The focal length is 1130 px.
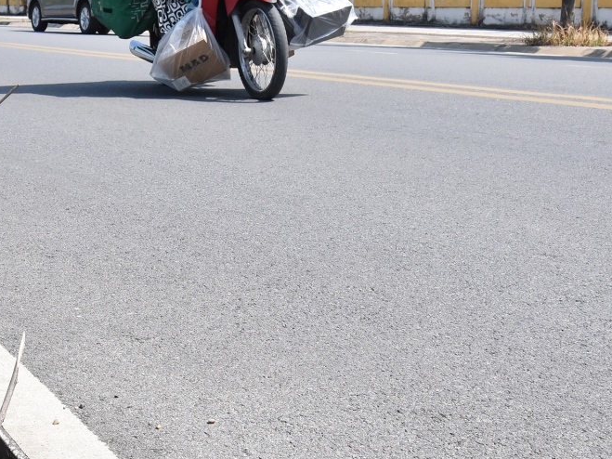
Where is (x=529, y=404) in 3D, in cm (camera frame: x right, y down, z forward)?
(55, 44, 289)

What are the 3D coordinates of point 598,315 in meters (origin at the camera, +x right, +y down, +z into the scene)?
(0.90, 0.27, 3.61)

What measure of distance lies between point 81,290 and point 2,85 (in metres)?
8.15

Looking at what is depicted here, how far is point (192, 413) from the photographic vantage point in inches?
111

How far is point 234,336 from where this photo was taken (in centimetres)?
341

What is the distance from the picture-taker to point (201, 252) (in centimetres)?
441

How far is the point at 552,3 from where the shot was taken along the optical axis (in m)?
27.1

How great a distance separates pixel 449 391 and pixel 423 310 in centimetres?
71

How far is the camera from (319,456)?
102 inches

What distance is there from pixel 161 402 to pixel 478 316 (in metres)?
1.17

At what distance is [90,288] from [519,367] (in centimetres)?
157

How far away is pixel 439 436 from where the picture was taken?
2.69 metres

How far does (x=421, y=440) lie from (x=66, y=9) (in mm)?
30271

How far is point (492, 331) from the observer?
11.3ft

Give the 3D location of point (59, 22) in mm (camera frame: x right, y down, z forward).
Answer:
(-7318, -6160, 32957)

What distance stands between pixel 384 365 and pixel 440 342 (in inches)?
10.5

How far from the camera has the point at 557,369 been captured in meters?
3.13

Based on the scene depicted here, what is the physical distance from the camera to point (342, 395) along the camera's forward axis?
2948 millimetres
